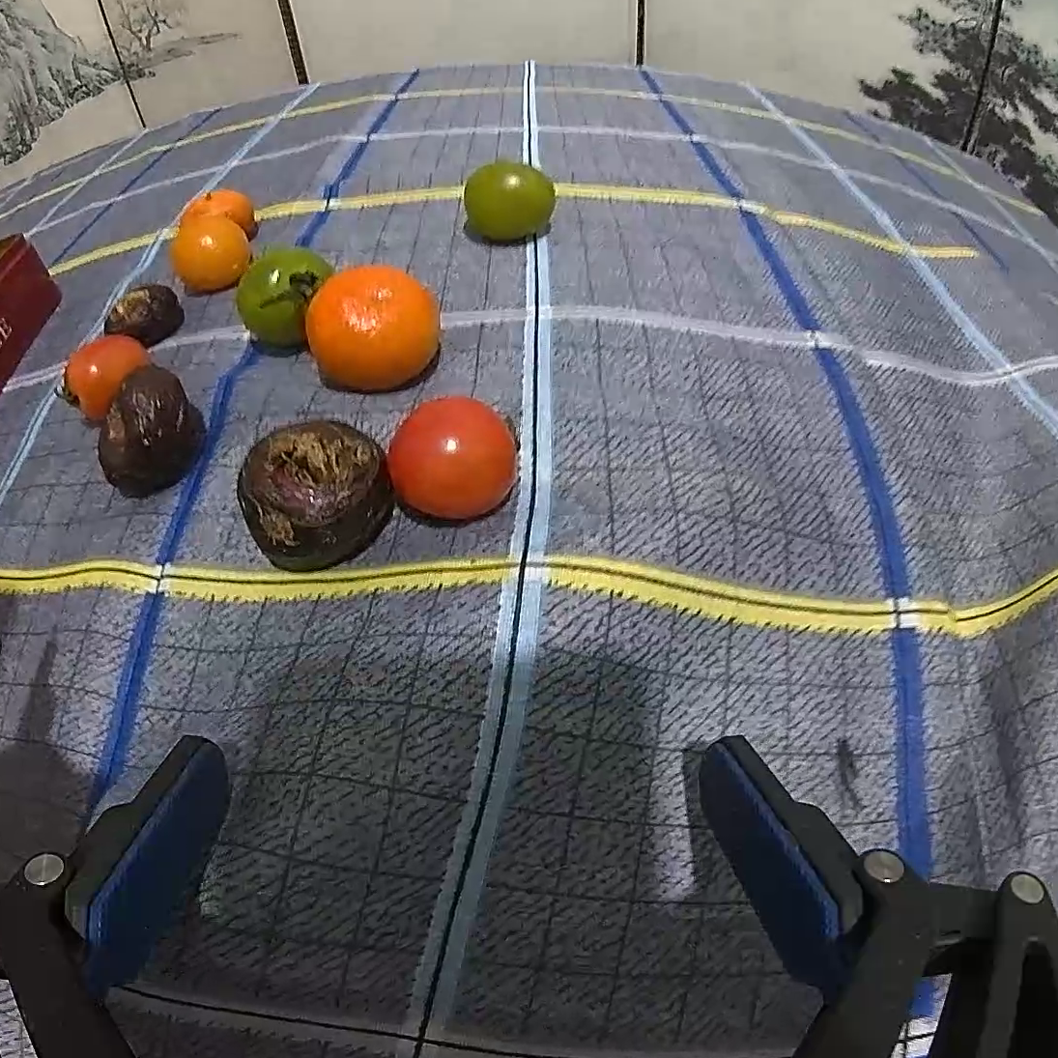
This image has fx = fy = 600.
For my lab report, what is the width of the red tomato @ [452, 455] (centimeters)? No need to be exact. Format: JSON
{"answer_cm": 3}
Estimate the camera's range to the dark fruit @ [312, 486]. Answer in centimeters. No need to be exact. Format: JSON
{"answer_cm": 14}
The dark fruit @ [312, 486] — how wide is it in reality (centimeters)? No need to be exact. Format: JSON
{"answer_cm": 4}
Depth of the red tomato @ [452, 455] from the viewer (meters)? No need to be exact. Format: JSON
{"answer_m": 0.14}
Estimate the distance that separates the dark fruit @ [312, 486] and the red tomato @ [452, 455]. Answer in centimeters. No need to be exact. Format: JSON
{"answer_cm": 3}
